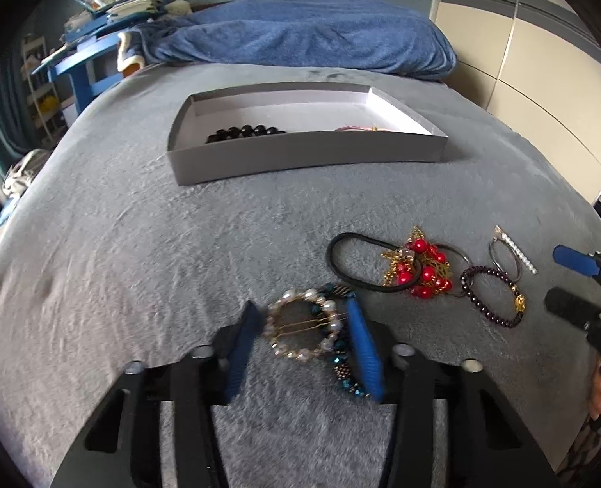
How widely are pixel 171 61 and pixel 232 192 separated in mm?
868

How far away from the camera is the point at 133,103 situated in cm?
35.9

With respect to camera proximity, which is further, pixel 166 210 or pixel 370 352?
pixel 166 210

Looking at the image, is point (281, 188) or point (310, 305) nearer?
point (310, 305)

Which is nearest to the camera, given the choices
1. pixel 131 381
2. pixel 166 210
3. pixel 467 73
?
pixel 131 381

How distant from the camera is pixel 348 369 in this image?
4.14 inches

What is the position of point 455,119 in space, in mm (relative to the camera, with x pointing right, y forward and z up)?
(361, 421, 292)

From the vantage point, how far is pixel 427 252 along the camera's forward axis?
0.15 meters

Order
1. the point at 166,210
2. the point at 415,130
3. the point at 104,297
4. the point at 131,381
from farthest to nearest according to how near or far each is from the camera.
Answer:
the point at 415,130 > the point at 166,210 > the point at 104,297 > the point at 131,381

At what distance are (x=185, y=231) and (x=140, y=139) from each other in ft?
0.69

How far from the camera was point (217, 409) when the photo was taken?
89mm

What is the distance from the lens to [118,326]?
0.351ft

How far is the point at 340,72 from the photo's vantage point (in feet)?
1.93

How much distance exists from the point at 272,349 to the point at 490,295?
0.522ft

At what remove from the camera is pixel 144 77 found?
47.4 cm

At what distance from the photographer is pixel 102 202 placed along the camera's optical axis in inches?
6.73

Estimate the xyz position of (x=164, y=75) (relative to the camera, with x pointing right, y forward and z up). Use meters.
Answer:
(-0.431, 0.528, 0.533)

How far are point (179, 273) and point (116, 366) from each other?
72mm

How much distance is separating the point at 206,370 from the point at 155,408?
0.081 feet

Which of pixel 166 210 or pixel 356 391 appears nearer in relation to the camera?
pixel 356 391

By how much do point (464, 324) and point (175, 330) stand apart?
0.17m

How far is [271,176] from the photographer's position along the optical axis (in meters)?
0.20

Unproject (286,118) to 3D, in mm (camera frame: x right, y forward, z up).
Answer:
(-19, 287, 166)
